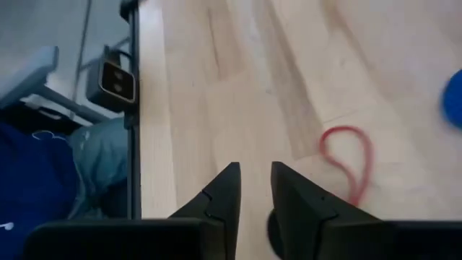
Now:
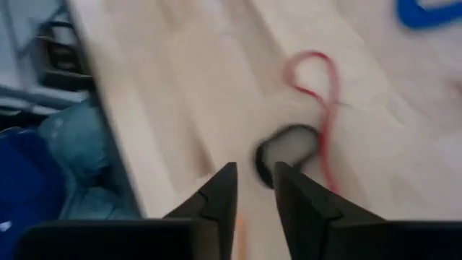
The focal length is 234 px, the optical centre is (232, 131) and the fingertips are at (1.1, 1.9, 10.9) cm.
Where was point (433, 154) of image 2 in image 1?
out of view
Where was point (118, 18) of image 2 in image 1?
[175, 58]
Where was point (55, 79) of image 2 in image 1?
[102, 96]
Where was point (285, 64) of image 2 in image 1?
[321, 135]
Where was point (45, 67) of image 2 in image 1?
[98, 85]
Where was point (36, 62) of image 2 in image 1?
[91, 79]
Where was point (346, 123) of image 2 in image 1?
[371, 201]
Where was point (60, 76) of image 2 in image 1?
[108, 96]
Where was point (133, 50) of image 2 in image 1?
[179, 88]
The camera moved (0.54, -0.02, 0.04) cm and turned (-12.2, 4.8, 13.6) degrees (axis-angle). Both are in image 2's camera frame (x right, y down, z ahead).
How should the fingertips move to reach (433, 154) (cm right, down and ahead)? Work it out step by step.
In image 1: out of view, so can't triangulate
Depth by eye ~ 13.7 cm
Right of the camera ~ 12.0 cm
Down from the camera ~ 1.4 cm
Offset = (right, down, depth) - fingertips = (12.0, 1.4, 13.7) - (1.1, 1.9, 10.9) = (10.9, -0.5, 2.8) cm
Would the fingertips close on that exact spot? no
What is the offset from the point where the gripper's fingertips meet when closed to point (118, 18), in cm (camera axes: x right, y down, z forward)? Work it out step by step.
In image 1: (175, 58)
Lens distortion: small
Without the rotation = (175, 58) rotated by (12.2, -4.8, -13.6) degrees = (124, 16)
Parallax in x = 124 - 118 = 6 px, too small to triangulate
Depth by eye ~ 25.3 cm
Right of the camera = (x - centre x) * depth / focal length = (118 - 232) * 25.3 / 234 = -12.3 cm
Down from the camera = (y - centre y) * depth / focal length = (18 - 131) * 25.3 / 234 = -12.2 cm
Offset = (right, down, depth) - fingertips = (-12.3, -12.2, 25.3) - (1.1, 1.9, 10.9) = (-13.4, -14.1, 14.4) cm
Would the fingertips close on that exact spot? no
